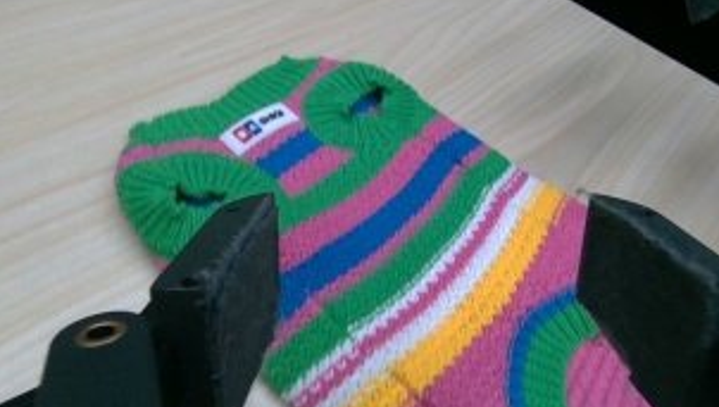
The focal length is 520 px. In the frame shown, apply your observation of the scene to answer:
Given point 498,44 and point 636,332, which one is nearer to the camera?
point 636,332

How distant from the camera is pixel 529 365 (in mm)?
193

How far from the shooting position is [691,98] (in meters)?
0.356

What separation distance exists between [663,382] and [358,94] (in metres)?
0.226

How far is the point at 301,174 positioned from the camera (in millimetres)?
238

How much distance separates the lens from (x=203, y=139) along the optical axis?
23.9cm

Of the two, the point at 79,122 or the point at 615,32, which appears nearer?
the point at 79,122

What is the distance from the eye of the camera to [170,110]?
260 millimetres

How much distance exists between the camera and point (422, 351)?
0.624ft

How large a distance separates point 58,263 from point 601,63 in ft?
1.164

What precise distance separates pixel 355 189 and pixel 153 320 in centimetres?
16.9

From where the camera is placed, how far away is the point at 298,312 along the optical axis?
0.626ft

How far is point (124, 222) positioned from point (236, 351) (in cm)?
15.6

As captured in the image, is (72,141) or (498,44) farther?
(498,44)

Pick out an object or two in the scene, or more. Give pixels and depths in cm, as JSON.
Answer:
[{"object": "sweater", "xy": [417, 258], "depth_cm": 21.7}]

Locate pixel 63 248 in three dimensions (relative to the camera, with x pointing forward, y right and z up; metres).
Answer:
(0.202, -0.112, -0.017)

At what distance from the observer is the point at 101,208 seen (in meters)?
0.217

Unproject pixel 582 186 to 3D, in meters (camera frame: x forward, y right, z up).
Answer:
(0.276, 0.122, 0.009)
